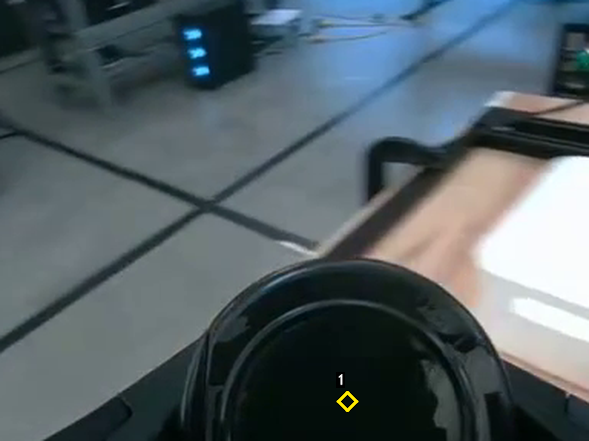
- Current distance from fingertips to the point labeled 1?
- Around 44mm
